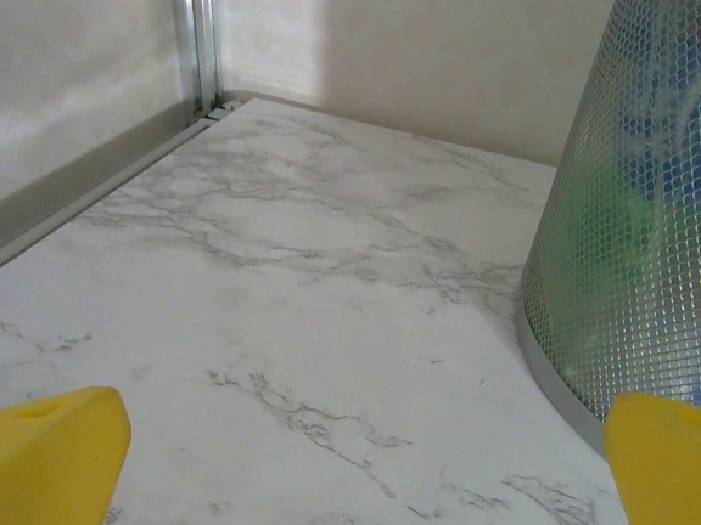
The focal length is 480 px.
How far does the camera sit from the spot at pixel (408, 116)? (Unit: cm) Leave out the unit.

48.2

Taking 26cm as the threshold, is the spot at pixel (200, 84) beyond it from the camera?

Yep.

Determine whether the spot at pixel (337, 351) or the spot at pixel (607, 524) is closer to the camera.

spot at pixel (607, 524)

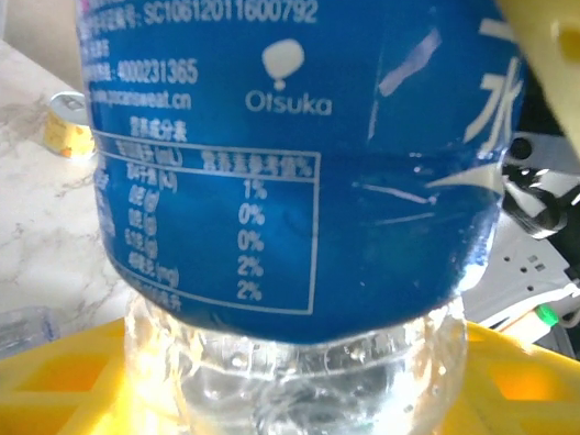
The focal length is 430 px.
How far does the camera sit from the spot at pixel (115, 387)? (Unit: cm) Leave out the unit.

6.4

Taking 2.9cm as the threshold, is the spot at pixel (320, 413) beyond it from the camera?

Yep.

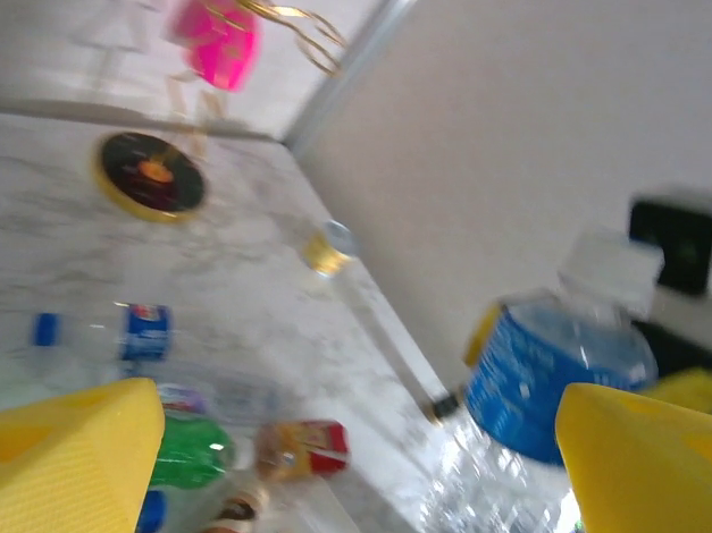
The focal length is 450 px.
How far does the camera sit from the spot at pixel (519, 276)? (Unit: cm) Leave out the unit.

74.2

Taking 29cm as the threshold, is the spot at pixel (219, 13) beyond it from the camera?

Yep.

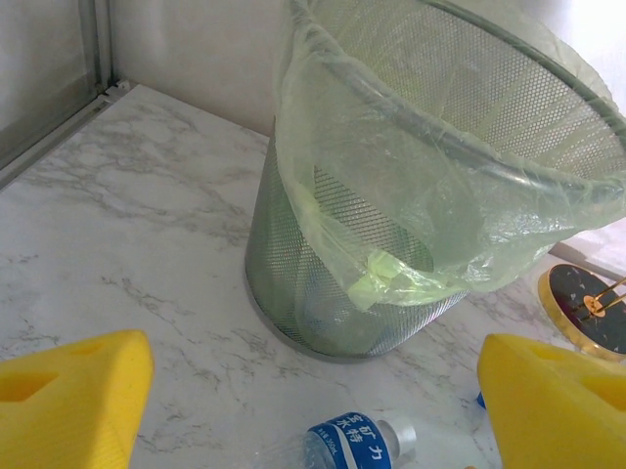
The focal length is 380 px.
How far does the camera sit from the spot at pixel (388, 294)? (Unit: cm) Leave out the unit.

26.3

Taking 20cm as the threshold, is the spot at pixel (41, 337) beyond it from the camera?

Yep.

